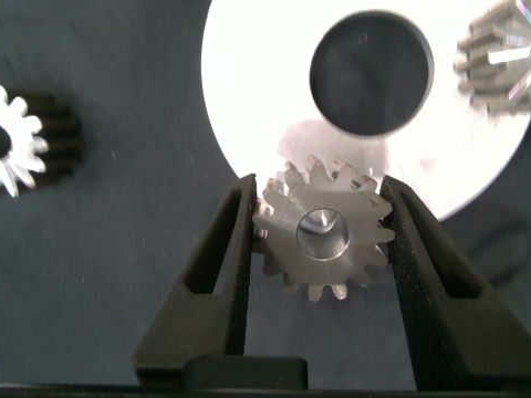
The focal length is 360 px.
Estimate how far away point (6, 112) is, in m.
0.131
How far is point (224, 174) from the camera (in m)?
0.158
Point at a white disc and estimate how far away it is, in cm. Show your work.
Location: (446, 154)
Opposite edges: (207, 109), (474, 109)
Size in the image = 474 - 207 = 267 px
Actual size ≈ 10.7 cm
Distance = focal length · actual size / size in the image = 360 · 10.7 / 267 = 14.4 cm
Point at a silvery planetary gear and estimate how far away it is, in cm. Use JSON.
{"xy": [13, 143], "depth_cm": 13.4}
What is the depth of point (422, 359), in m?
0.084
